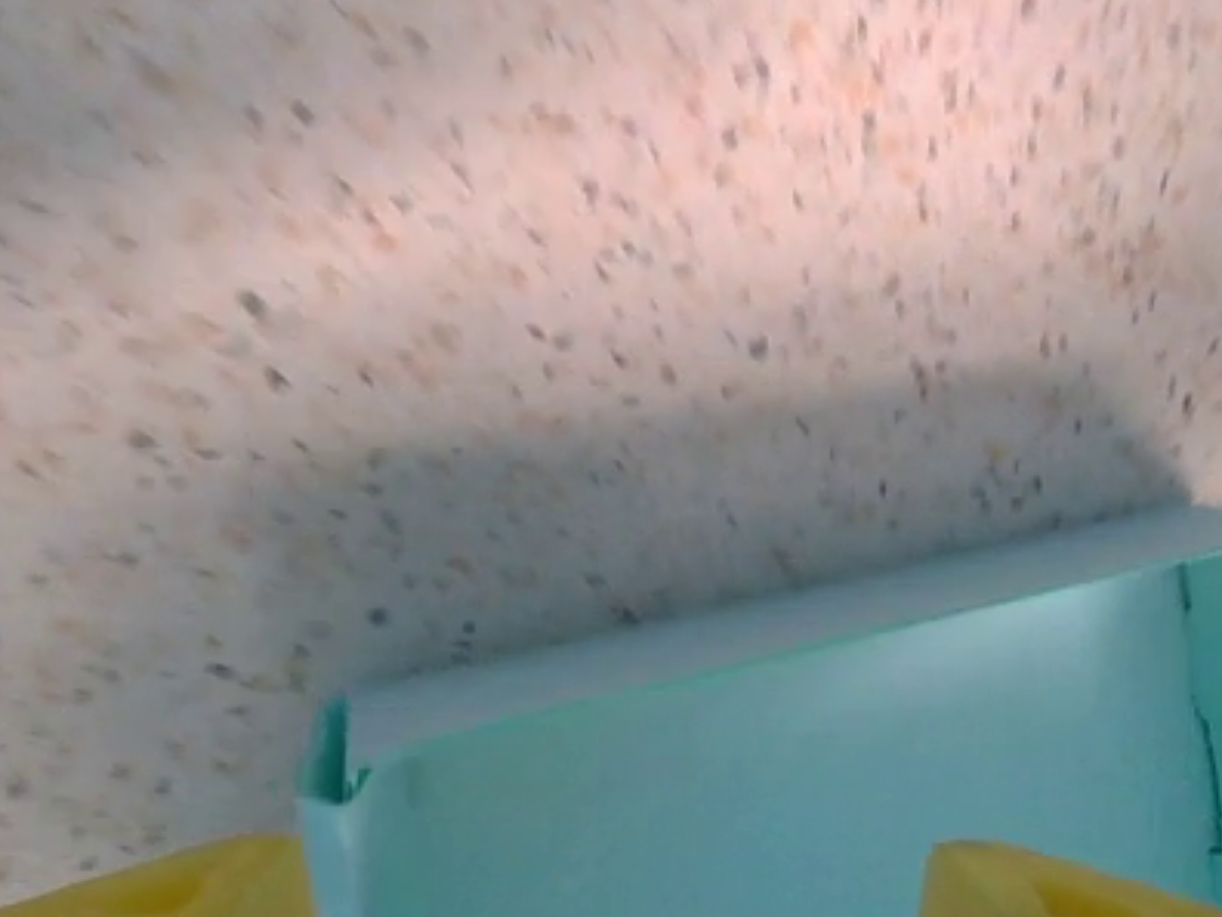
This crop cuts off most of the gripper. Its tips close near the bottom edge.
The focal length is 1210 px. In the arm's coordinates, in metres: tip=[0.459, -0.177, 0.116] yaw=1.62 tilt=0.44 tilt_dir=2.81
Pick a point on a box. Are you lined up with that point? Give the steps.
Box: at (847, 866)
Spot straight below the gripper: (522, 664)
Error right in the image ≈ 0.057 m
Error up in the image ≈ -0.042 m
Image right, in the arm's axes = (cos(yaw), sin(yaw)) = (cos(1.62), sin(1.62)) = (-0.049, 0.999)
Image up, in the arm's axes = (-sin(yaw), cos(yaw)) = (-0.999, -0.049)
Move = error right × image right + error up × image up = 0.057 × (-0.049, 0.999) + (-0.042) × (-0.999, -0.049) = (0.039, 0.059) m
New position = tip + move = (0.459, -0.177) + (0.039, 0.059) = (0.498, -0.118) m
Length of the move = √(0.039² + 0.059²) = 0.071 m
Lined up (within 0.02 m)? 0.071 ≥ 0.02, so no
